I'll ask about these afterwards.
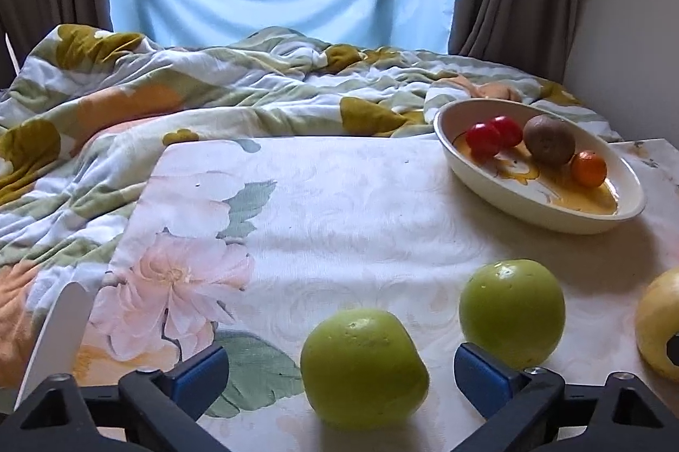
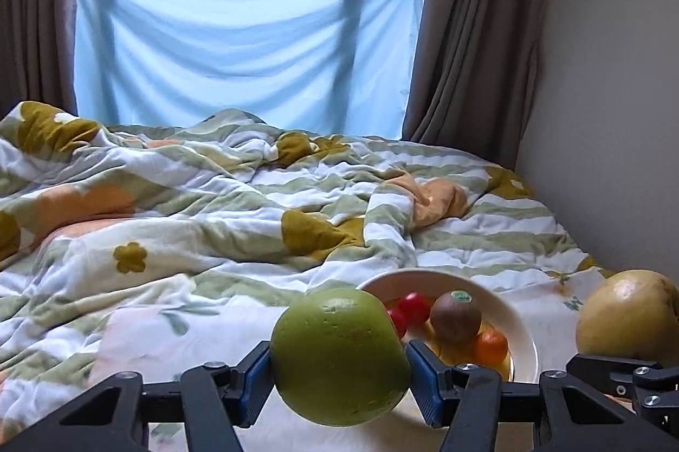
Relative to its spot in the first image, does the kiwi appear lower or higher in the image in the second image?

lower

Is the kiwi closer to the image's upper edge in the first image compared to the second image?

yes

